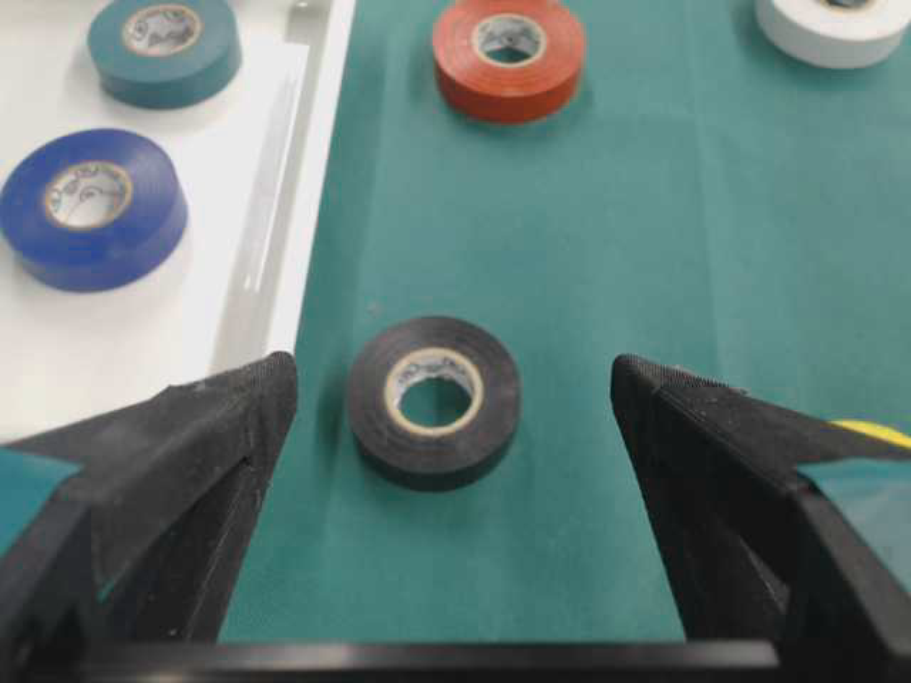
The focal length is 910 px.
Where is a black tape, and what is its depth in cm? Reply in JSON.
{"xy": [450, 456], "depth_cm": 32.5}
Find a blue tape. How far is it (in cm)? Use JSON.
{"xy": [87, 228], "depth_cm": 37.2}
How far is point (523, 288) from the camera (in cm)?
38.4
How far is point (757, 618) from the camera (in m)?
0.12
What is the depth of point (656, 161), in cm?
41.9
